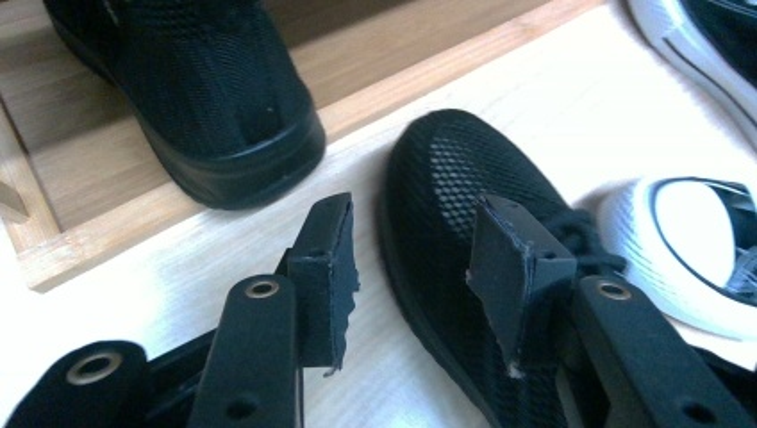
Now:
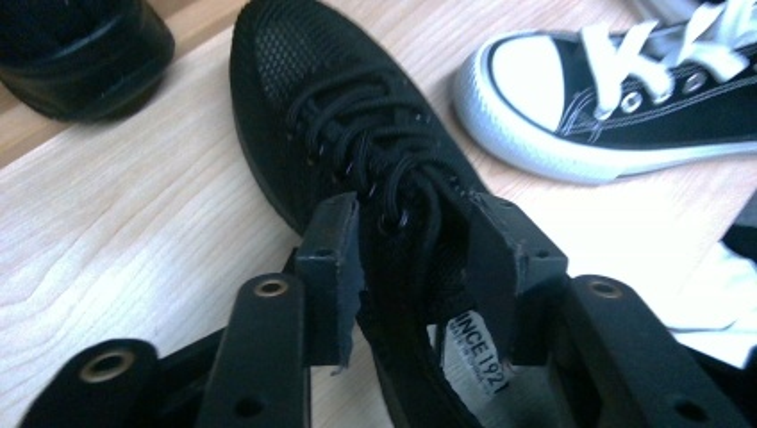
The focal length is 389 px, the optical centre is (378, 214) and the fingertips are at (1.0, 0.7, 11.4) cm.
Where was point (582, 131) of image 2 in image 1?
[747, 291]
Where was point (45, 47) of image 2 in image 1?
[234, 146]
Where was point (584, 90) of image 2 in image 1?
[751, 247]
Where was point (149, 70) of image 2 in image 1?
[306, 169]
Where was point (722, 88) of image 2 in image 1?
out of view
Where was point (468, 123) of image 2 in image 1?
[611, 242]
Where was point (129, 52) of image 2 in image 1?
[297, 153]
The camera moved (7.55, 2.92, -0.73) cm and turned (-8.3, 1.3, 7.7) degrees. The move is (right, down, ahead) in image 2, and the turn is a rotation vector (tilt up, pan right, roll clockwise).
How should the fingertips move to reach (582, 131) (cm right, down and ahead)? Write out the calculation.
In image 1: (747, 291)
Lens distortion: small
Corrected for the turn = (747, 291) rotated by (8.3, -1.3, -7.7) degrees = (731, 185)
Parallax in x = 731 − 582 = 149 px
Pixels from centre = 731 − 378 = 353 px
Depth = (focal length × move right − pixels from centre × move ahead) / parallax = (389 × 7.55 − 353 × (-0.73)) / 149 = (2936.95 − (-257.69)) / 149 = 3194.64 / 149 = 21.4 cm
Right of the camera ≈ 11.3 cm
Down from the camera ≈ -4.7 cm
From the fingertips = (right, down, depth) − fingertips = (11.3, -4.7, 21.4) − (1.0, 0.7, 11.4) = (10.3, -5.4, 10.0) cm
Would closing now pinch that exact spot? no
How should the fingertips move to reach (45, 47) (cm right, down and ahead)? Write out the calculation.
In image 1: (234, 146)
Lens distortion: small
Corrected for the turn = (234, 146) rotated by (8.3, -1.3, -7.7) degrees = (207, 107)
Parallax in x = 207 − 45 = 162 px
Pixels from centre = 207 − 378 = -171 px
Depth = (focal length × move right − pixels from centre × move ahead) / parallax = (389 × 7.55 − (-171) × (-0.73)) / 162 = (2936.95 − 124.83) / 162 = 2812.12 / 162 = 17.4 cm
Right of the camera ≈ -15.1 cm
Down from the camera ≈ -7.6 cm
From the fingertips = (right, down, depth) − fingertips = (-15.1, -7.6, 17.4) − (1.0, 0.7, 11.4) = (-16.1, -8.3, 6.0) cm
Would closing now pinch that exact spot? no
